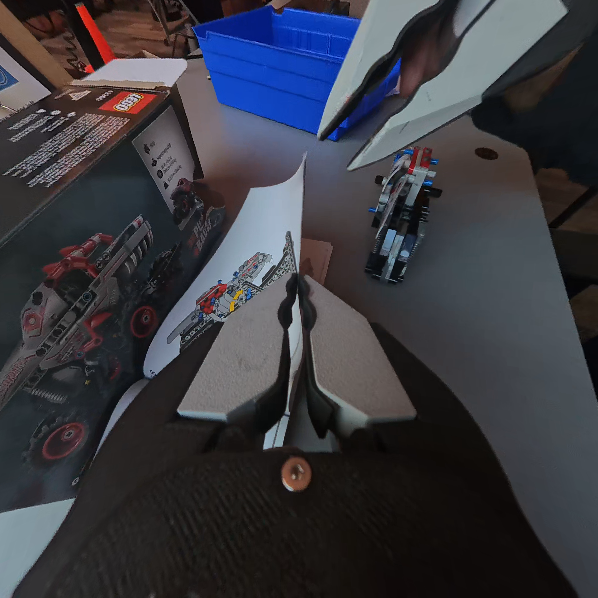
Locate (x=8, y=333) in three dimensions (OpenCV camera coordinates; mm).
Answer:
(-135, 16, 116)

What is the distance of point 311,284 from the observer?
0.119 m

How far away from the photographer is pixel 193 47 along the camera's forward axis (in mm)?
2457

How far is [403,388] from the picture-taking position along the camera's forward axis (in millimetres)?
71

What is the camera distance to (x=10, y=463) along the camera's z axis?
0.417ft

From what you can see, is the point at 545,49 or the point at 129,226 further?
the point at 129,226

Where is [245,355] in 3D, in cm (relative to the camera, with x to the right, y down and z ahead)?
(-1.7, 1.8, 8.1)

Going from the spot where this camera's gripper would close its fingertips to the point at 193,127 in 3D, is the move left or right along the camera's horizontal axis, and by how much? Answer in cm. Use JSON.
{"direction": "left", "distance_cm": 18.6}

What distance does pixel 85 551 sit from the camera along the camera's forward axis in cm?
4.1

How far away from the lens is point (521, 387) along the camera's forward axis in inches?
8.39

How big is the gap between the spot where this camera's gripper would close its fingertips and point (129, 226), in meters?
0.122

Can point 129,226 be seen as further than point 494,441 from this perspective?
No

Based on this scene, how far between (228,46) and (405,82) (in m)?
0.393

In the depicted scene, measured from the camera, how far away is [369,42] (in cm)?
11.3

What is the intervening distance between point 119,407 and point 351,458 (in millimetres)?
200

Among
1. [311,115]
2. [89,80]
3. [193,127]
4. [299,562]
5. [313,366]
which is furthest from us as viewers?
[193,127]

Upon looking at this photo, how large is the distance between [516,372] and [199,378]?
267 mm

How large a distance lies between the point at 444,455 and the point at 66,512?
9.65 inches

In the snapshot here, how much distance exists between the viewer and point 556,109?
0.648 feet

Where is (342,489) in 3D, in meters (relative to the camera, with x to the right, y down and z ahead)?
(0.008, 0.036, 0.048)

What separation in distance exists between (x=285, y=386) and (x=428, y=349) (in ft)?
0.647

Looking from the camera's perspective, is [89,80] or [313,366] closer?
[313,366]

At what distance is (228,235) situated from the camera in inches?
11.98

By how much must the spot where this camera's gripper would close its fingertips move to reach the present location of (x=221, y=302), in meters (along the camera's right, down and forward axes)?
(-0.077, 0.019, 0.098)

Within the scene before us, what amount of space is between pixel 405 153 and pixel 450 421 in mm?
260

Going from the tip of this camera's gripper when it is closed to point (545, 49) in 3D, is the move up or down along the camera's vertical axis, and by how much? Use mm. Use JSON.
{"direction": "up", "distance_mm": 93}

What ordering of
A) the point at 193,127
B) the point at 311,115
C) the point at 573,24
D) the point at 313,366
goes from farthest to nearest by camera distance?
the point at 193,127
the point at 311,115
the point at 573,24
the point at 313,366
